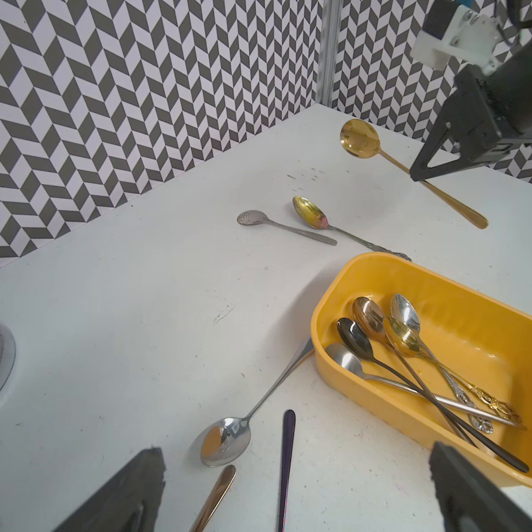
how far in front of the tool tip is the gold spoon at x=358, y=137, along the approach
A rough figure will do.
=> Still 34 centimetres.
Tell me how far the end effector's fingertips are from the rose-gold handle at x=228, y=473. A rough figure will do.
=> 22 centimetres.
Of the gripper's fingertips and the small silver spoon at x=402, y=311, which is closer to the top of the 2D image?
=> The small silver spoon at x=402, y=311 is nearer the top of the 2D image than the gripper's fingertips.
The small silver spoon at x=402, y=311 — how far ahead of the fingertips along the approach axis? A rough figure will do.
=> Something like 24 centimetres.
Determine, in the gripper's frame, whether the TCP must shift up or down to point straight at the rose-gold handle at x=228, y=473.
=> In the gripper's frame, pointing straight at the rose-gold handle at x=228, y=473 requires the gripper to move down.
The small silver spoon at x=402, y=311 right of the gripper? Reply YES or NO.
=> YES.
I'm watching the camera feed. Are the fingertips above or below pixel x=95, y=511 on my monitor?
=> In the picture, the fingertips are above pixel x=95, y=511.
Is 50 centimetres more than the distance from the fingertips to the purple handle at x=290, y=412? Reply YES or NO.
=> YES.
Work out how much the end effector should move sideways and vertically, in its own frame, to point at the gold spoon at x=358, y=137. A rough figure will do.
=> The in-plane displacement from the gripper axis to the gold spoon at x=358, y=137 amounts to 9 centimetres to the right and 7 centimetres up.
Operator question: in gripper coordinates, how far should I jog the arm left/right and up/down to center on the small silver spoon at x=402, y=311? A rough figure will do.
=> Shift 14 centimetres to the right and 10 centimetres down.
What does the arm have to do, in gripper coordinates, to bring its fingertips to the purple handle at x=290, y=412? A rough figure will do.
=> The hand-frame displacement from the fingertips to the purple handle at x=290, y=412 is 1 centimetre to the right, 16 centimetres down and 16 centimetres forward.
